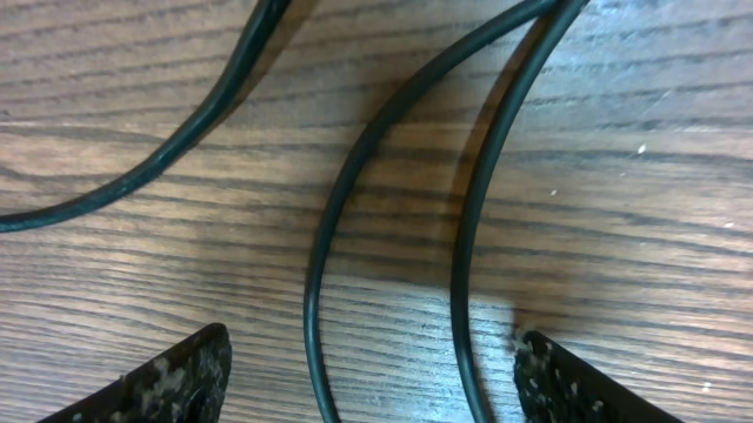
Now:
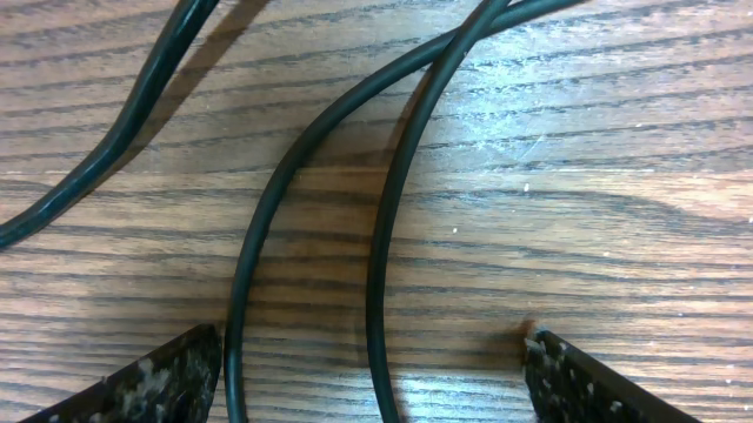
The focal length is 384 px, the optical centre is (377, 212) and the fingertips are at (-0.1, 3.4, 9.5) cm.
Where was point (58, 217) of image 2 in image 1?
[169, 168]
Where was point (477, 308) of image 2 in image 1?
[568, 273]
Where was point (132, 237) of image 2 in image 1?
[233, 188]
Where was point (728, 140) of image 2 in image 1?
out of view
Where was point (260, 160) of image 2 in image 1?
[354, 115]
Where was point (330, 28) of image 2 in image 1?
out of view
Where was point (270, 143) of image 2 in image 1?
[364, 98]
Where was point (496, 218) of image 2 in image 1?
[601, 182]
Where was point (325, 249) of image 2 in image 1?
[415, 207]
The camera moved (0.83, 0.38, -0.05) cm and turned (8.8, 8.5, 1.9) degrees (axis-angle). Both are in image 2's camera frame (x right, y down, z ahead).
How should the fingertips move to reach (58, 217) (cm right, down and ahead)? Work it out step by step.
Match in image 1: (169, 168)
Lens distortion: small
With the camera's turn undone = (169, 168) rotated by (-8.8, -8.5, -1.9) degrees = (89, 234)
Disparity in x = 89 − 58 = 31 px
Pixels from centre = 89 − 377 = -288 px
Depth = (focal length × move right − pixels from centre × move ahead) ÷ disparity = (384 × 0.83 − (-288) × (-0.05)) ÷ 31 = (318.72 − 14.4) ÷ 31 = 304.32 ÷ 31 = 9.8 cm
Right of the camera = (x − centre x) × depth ÷ focal length = (58 − 377) × 9.8 ÷ 384 = -8.1 cm
Down from the camera = (y − centre y) × depth ÷ focal length = (217 − 212) × 9.8 ÷ 384 = 0.1 cm
From the fingertips = (right, down, depth) − fingertips = (-8.1, 0.1, 9.8) − (-0.1, 3.4, 9.5) = (-8.0, -3.3, 0.3) cm
Would the fingertips close on that exact spot? no
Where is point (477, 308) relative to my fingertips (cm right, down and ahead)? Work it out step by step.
Match in image 1: (568, 273)
Lens distortion: small
With the camera's turn undone = (568, 273) rotated by (-8.8, -8.5, -1.9) degrees = (509, 324)
Disparity in x = 509 − 477 = 32 px
Pixels from centre = 509 − 377 = 132 px
Depth = (focal length × move right − pixels from centre × move ahead) ÷ disparity = (384 × 0.83 − 132 × (-0.05)) ÷ 32 = (318.72 − (-6.6)) ÷ 32 = 325.32 ÷ 32 = 10.2 cm
Right of the camera = (x − centre x) × depth ÷ focal length = (477 − 377) × 10.2 ÷ 384 = 2.7 cm
Down from the camera = (y − centre y) × depth ÷ focal length = (308 − 212) × 10.2 ÷ 384 = 2.5 cm
From the fingertips = (right, down, depth) − fingertips = (2.7, 2.5, 10.2) − (-0.1, 3.4, 9.5) = (2.8, -0.9, 0.7) cm
Would the fingertips close on that exact spot? maybe
